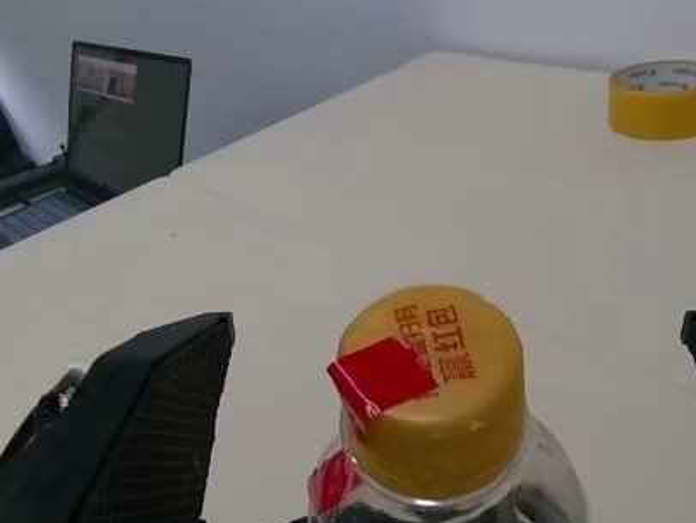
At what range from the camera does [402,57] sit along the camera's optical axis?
851mm

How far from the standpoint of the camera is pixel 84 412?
0.225 ft

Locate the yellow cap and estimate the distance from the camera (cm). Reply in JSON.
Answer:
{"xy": [432, 374], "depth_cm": 10.3}

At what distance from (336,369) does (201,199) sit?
492mm

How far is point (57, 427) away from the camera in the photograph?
6.7cm

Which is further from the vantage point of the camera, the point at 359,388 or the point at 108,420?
the point at 359,388

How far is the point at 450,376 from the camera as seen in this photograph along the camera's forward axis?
0.334ft

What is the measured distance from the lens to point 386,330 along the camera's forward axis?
112 mm

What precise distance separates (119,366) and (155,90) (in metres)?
0.839

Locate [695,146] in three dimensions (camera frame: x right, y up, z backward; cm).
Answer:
(26.6, 8.8, -49.9)

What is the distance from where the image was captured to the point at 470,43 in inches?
30.60

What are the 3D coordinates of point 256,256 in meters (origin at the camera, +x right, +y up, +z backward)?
(-0.064, 0.003, -0.479)

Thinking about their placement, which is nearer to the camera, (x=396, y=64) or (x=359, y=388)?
(x=359, y=388)

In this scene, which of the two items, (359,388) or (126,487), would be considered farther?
(359,388)

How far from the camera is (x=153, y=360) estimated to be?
3.05 inches

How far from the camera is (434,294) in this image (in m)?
0.117

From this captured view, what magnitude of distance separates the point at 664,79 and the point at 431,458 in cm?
52.1

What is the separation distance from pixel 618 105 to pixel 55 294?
1.484ft
